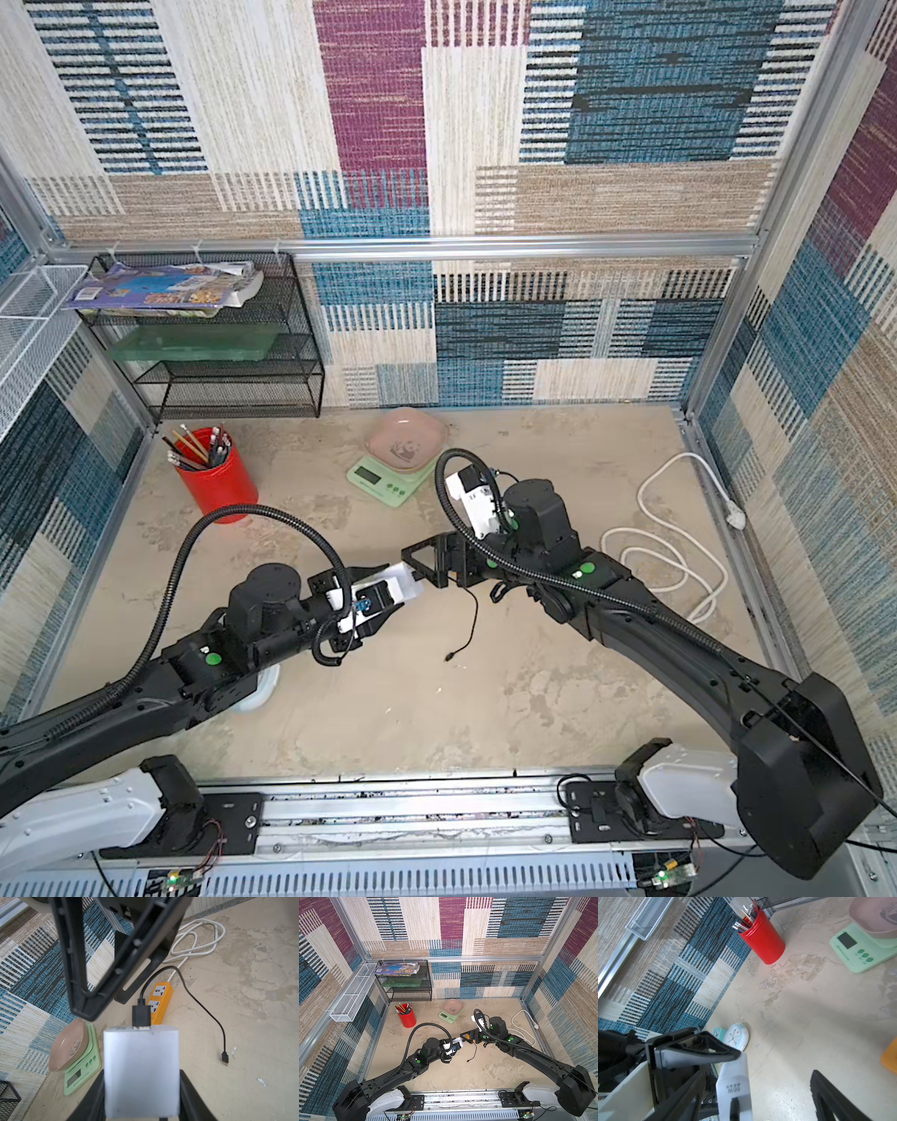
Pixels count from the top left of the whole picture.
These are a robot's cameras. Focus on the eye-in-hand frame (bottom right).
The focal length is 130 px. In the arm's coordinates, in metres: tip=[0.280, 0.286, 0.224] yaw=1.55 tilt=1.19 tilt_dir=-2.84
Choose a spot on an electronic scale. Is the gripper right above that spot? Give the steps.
Electronic scale: pixel (862, 949)
Going straight down, the gripper lands at: (831, 1093)
Offset right in the picture ~ 0.145 m
Offset up in the picture ~ 0.243 m
Picture right, in the arm's axes = (cos(yaw), sin(yaw)) = (cos(1.55), sin(1.55)) = (0.021, 1.000)
Picture up, in the arm's axes = (-sin(yaw), cos(yaw)) = (-1.000, 0.021)
Move = offset right * picture right + offset up * picture up = 0.145 * (0.021, 1.000) + 0.243 * (-1.000, 0.021) = (-0.240, 0.150) m
Target = tip + move = (0.280, 0.286) + (-0.240, 0.150) = (0.040, 0.436) m
Length of the move = sqrt((-0.240)**2 + 0.150**2) = 0.283 m
Lined up (within 0.02 m)? 0.283 >= 0.02, so no
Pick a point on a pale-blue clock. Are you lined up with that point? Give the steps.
Pale-blue clock: pixel (735, 1036)
Going straight down, the gripper lands at: (831, 1093)
Offset right in the picture ~ -0.239 m
Offset up in the picture ~ 0.155 m
Picture right, in the arm's axes = (cos(yaw), sin(yaw)) = (cos(1.55), sin(1.55)) = (0.021, 1.000)
Picture up, in the arm's axes = (-sin(yaw), cos(yaw)) = (-1.000, 0.021)
Move = offset right * picture right + offset up * picture up = -0.239 * (0.021, 1.000) + 0.155 * (-1.000, 0.021) = (-0.160, -0.236) m
Target = tip + move = (0.280, 0.286) + (-0.160, -0.236) = (0.120, 0.050) m
Length of the move = sqrt((-0.160)**2 + (-0.236)**2) = 0.285 m
Lined up (within 0.02 m)? 0.285 >= 0.02, so no
